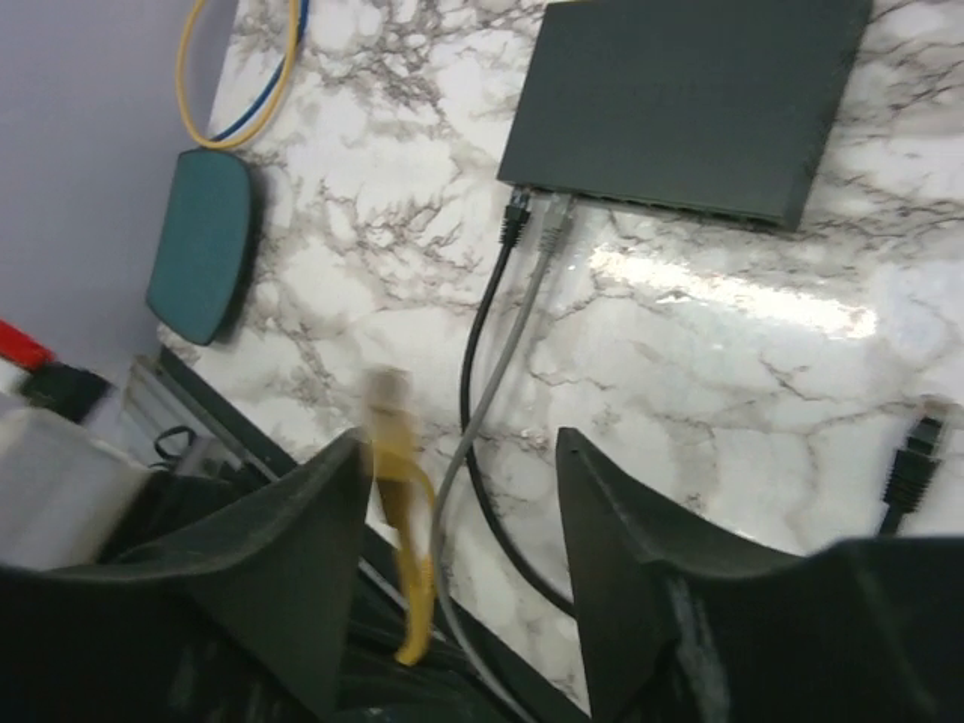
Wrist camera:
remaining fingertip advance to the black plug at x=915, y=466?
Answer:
2.5 centimetres
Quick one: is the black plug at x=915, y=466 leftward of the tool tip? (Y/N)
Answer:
N
